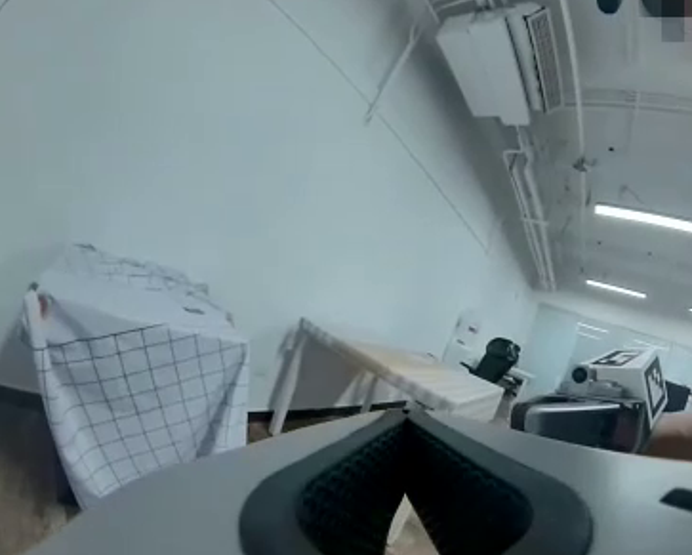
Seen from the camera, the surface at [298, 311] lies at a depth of 1767 millimeters.
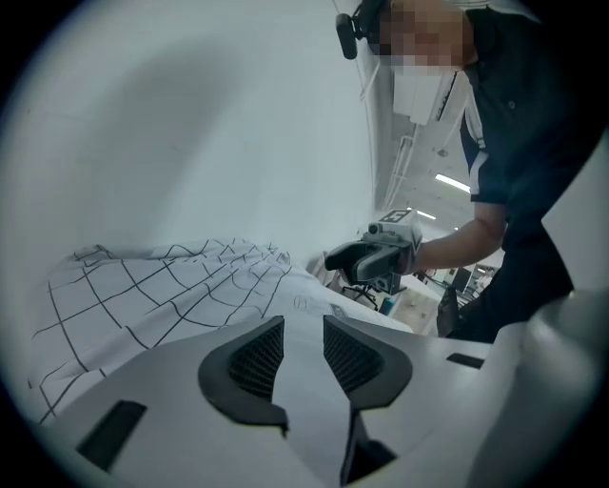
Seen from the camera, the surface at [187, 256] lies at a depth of 277 millimeters.
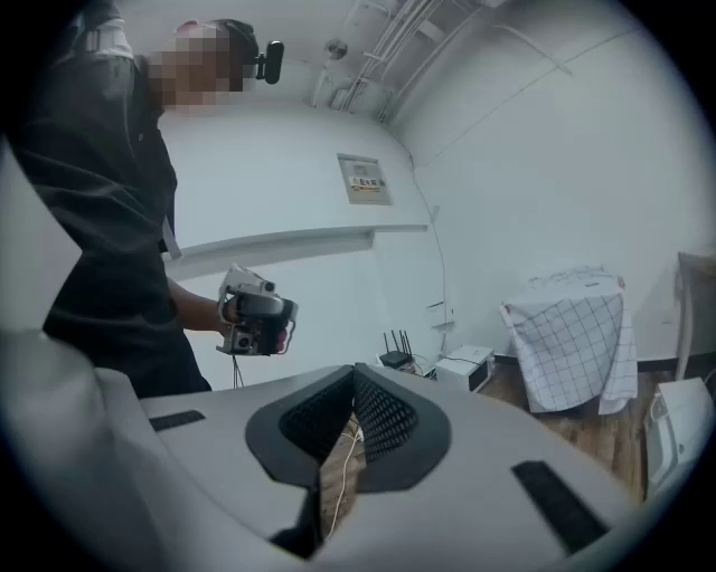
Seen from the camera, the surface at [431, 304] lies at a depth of 1563 millimeters.
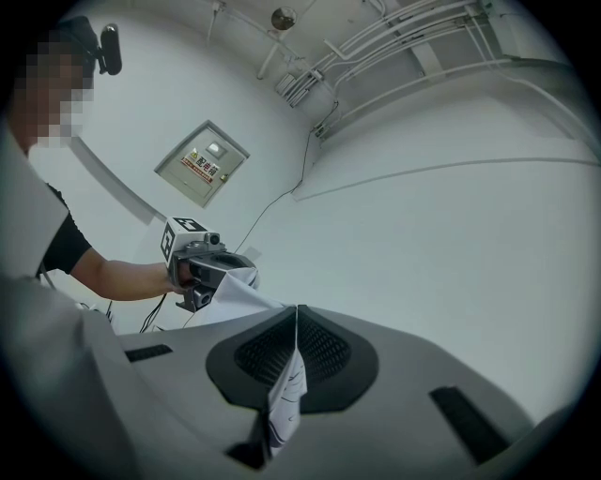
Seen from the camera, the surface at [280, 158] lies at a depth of 1192 millimeters.
